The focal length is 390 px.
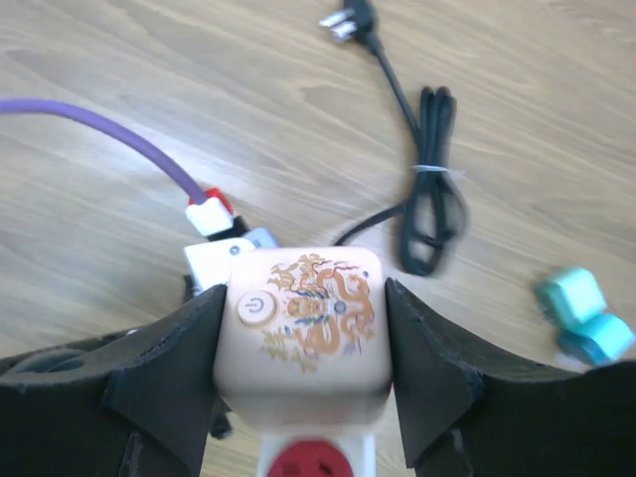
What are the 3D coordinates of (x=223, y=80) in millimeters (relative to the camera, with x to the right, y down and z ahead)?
(-83, -138, 335)

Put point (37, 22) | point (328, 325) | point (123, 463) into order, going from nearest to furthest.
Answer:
point (123, 463) < point (328, 325) < point (37, 22)

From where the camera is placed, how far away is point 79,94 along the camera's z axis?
1.062 ft

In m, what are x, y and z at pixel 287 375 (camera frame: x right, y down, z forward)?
(-0.010, 0.040, 0.118)

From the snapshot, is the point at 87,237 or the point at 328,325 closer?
the point at 328,325

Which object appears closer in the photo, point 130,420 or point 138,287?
point 130,420

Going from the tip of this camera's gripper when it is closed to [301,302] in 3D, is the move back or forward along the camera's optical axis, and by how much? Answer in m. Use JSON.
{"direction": "back", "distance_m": 0.025}

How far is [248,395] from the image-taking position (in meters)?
0.120

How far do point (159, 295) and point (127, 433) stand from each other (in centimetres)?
28.2

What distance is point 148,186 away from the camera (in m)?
0.332

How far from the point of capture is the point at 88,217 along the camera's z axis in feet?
1.075

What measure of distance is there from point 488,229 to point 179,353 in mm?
329

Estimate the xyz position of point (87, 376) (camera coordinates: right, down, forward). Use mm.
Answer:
(-39, 23, 66)

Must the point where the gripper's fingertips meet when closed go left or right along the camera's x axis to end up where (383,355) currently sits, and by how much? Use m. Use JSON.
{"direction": "right", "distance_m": 0.024}

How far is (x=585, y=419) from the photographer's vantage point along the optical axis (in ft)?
0.138

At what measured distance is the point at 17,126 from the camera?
319 mm

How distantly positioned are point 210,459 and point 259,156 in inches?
10.66

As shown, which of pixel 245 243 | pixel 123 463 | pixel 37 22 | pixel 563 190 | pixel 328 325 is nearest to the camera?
pixel 123 463

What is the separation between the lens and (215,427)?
0.875ft

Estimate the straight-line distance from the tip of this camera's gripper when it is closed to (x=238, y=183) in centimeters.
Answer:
21.3

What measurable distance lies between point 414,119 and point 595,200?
7.66 inches

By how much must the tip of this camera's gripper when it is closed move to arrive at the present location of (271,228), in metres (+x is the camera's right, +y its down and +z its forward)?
(-0.037, -0.031, 0.195)

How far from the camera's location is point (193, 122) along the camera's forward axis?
0.334m

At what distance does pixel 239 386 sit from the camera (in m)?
0.119

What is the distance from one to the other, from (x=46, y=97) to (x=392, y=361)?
1.165ft

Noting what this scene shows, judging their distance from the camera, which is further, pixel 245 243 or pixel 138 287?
pixel 138 287

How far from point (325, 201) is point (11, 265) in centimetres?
26.9
